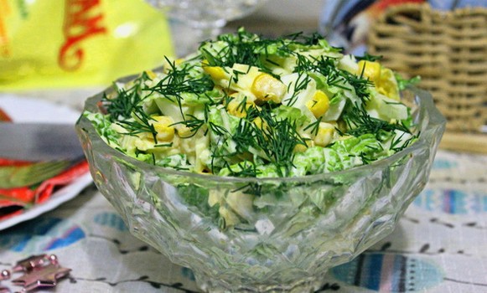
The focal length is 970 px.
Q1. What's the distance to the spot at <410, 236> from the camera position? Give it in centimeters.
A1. 43.9

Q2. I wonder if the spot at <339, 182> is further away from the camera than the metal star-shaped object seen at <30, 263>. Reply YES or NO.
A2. NO

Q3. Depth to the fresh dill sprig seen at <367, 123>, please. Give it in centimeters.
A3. 38.0

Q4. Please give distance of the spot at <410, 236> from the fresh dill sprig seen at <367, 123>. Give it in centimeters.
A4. 8.2

